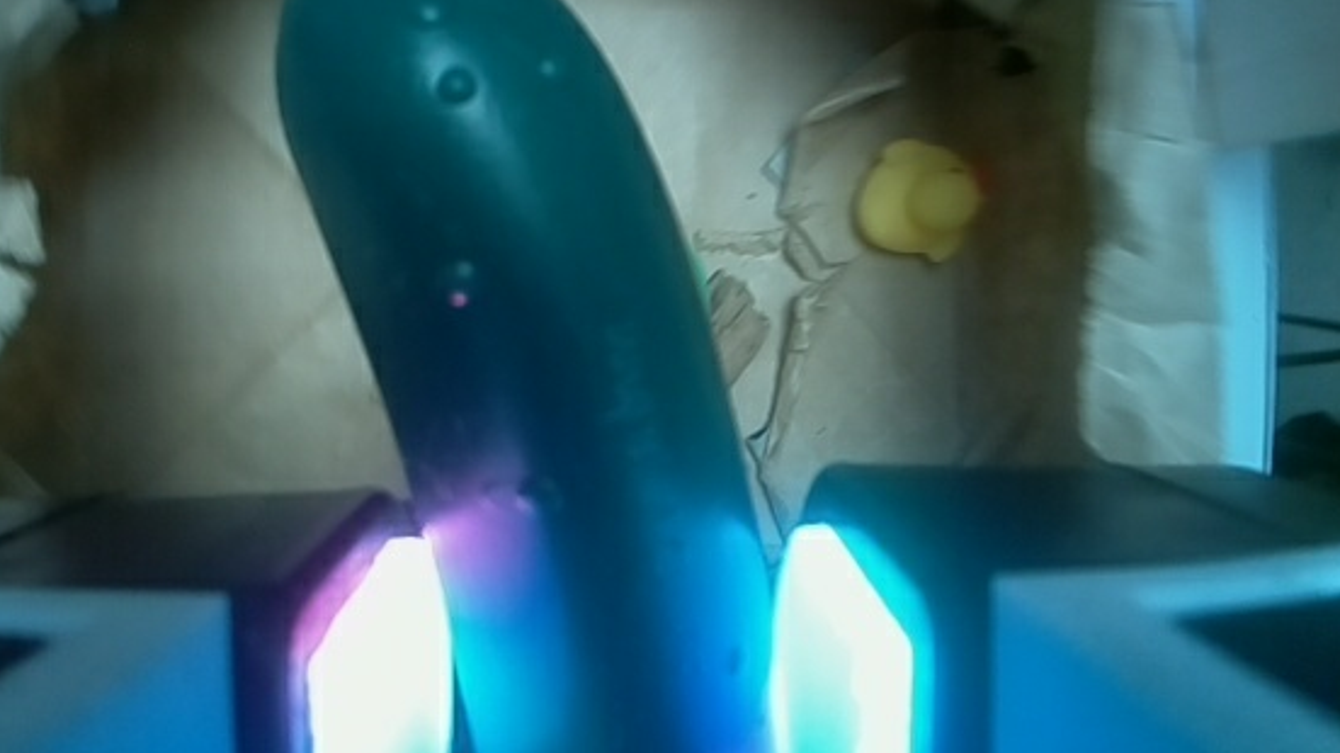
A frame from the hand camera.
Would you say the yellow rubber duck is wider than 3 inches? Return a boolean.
False
